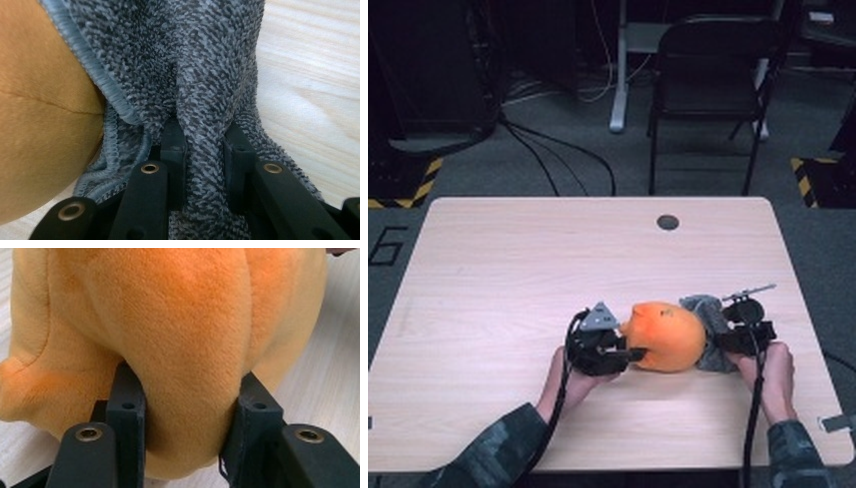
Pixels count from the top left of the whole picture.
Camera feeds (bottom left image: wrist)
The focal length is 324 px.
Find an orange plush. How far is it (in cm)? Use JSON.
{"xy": [186, 339], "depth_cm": 7.6}
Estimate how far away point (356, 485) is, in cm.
5.5
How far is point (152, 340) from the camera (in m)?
0.078
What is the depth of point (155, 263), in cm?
7.2
